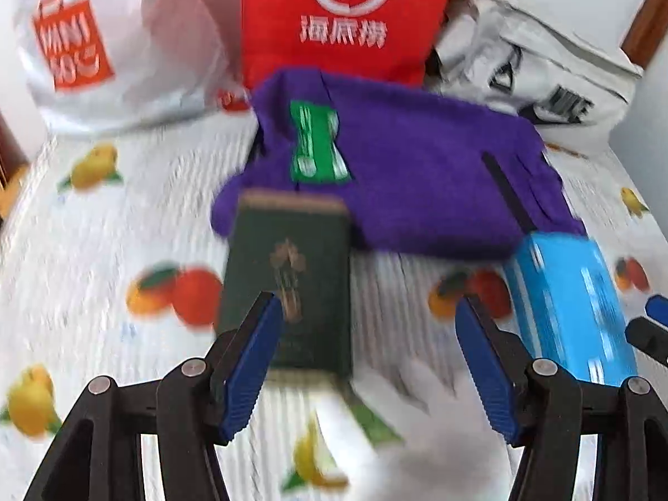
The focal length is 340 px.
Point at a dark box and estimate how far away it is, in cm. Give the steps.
Position in the image: (291, 271)
Opposite edges: (224, 272), (350, 290)
Size in pixels = √((350 − 224)² + (290 − 272)²) = 127 px
Real size ≈ 7.7 cm
Depth = focal length × real size ÷ size in pixels = 340 × 7.7 ÷ 127 = 20.6 cm
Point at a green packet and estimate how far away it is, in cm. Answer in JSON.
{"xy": [313, 151], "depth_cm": 33.3}
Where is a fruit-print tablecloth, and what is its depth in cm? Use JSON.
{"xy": [95, 271], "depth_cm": 22.0}
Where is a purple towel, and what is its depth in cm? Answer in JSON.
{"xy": [431, 170], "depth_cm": 36.2}
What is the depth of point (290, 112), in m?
0.361
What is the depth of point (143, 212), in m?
0.264
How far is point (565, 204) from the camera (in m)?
0.345
